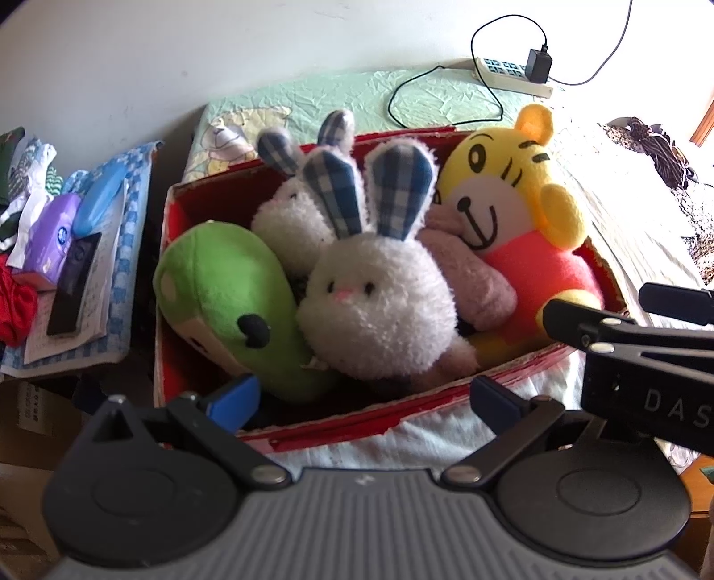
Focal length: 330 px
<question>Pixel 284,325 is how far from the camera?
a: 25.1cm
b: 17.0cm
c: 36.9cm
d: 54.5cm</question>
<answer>b</answer>
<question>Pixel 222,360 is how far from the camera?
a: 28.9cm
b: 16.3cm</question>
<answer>b</answer>
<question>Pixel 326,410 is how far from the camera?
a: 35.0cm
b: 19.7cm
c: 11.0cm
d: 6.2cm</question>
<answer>b</answer>
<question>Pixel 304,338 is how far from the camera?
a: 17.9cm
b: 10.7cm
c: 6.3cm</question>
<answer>a</answer>
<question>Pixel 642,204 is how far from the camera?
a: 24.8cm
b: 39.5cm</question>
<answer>b</answer>
